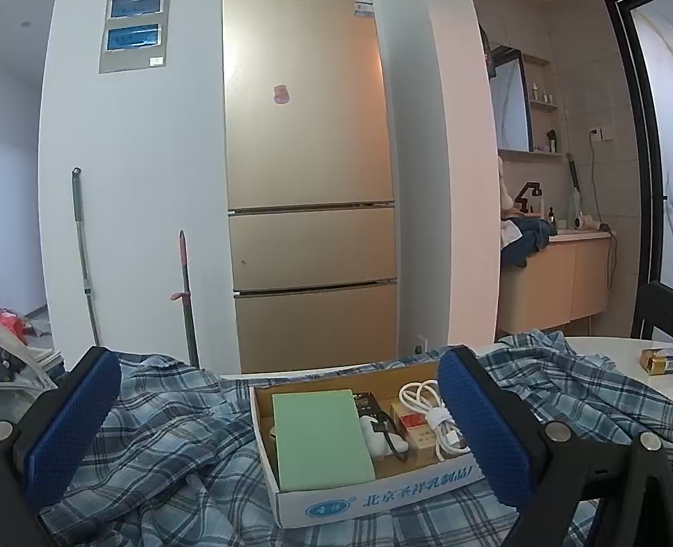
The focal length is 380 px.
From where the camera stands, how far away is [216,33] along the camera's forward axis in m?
1.418

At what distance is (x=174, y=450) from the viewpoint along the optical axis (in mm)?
290

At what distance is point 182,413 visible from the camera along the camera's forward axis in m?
0.364

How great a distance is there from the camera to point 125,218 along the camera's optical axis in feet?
4.777

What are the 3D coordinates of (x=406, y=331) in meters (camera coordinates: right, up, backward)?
(0.338, -0.276, -1.789)

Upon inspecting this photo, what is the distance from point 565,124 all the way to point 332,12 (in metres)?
1.695

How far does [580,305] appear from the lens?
5.237 ft

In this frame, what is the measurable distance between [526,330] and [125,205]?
72.12 inches

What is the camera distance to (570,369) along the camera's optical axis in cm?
39.0

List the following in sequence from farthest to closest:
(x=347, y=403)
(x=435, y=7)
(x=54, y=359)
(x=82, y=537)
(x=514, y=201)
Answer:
(x=514, y=201)
(x=435, y=7)
(x=54, y=359)
(x=347, y=403)
(x=82, y=537)

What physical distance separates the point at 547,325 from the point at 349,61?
138.5cm

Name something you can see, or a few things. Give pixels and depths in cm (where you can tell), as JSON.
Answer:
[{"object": "small cardboard box", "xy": [374, 493], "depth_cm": 24.5}, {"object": "gold fridge", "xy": [309, 167], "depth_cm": 111.7}, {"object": "blue plaid shirt", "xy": [182, 490], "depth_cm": 25.7}, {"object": "small yellow packet", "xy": [666, 360]}, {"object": "bare white table", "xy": [620, 349]}]

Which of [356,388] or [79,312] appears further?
[79,312]

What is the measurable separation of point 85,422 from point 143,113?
1.700 meters

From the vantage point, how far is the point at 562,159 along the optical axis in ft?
6.364

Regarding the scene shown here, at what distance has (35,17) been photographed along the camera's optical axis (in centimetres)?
154.3

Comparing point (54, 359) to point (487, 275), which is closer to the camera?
point (54, 359)

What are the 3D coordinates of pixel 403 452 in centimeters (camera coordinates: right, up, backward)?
(6.6, -16.5, -32.2)
